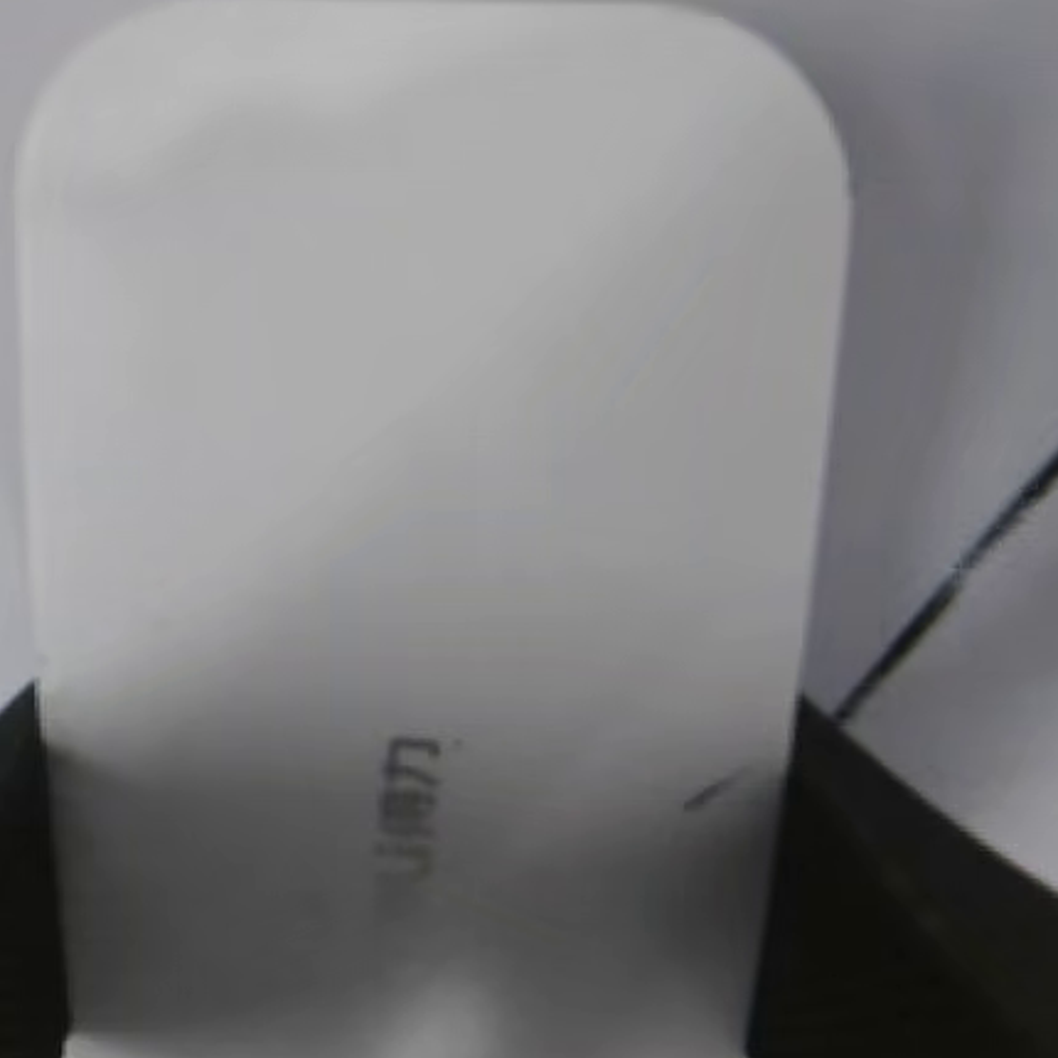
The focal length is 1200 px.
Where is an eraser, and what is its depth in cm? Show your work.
Position in the image: (434, 382)
Edges: (30, 557), (813, 557)
Span in pixels = 813 - 30 = 783 px
Real span: about 6.1 cm
Distance from the camera = focal length * real span / span in pixels = 1200 * 6.1 / 783 = 9.3 cm
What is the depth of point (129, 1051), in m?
0.107
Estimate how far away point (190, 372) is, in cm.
9.0
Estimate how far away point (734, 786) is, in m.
0.098
